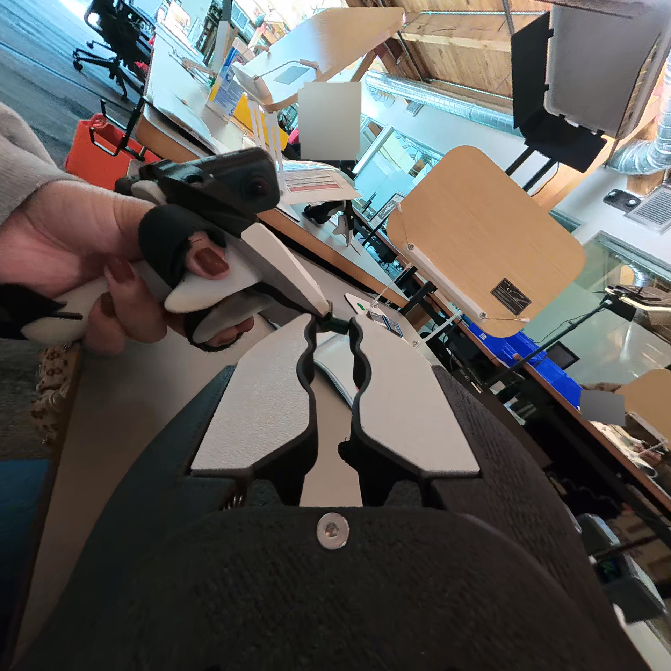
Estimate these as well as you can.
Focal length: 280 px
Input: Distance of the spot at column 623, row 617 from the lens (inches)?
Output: 15.5
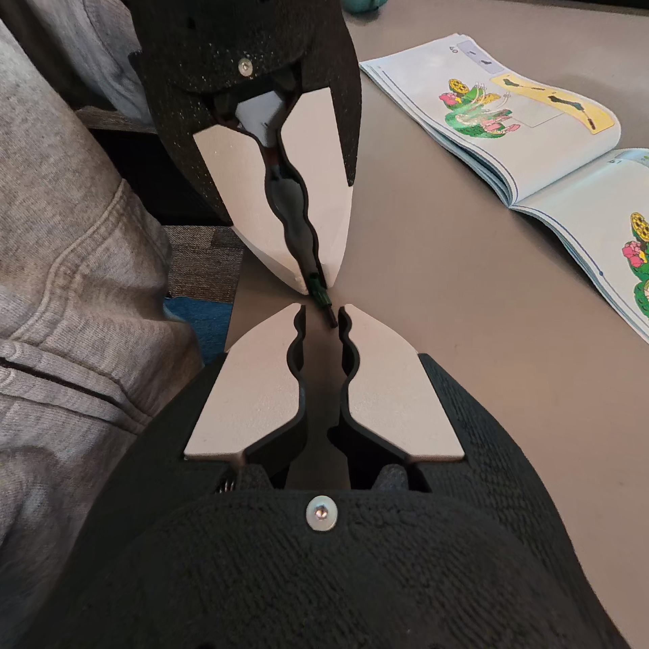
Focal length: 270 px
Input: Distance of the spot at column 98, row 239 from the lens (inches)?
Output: 5.2
